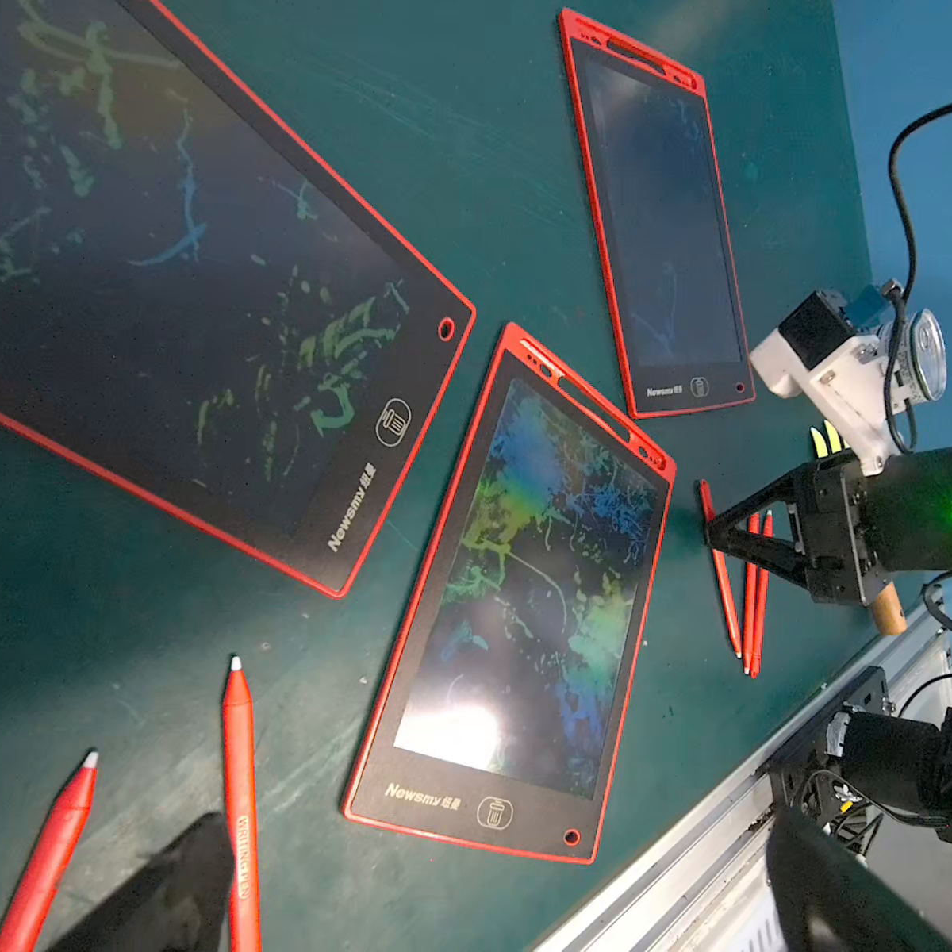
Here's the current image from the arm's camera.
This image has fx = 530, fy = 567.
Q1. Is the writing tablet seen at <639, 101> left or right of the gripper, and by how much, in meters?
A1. I'd say 0.088 m right.

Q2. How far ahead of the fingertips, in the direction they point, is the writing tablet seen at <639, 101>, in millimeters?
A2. That'd be 349 mm.

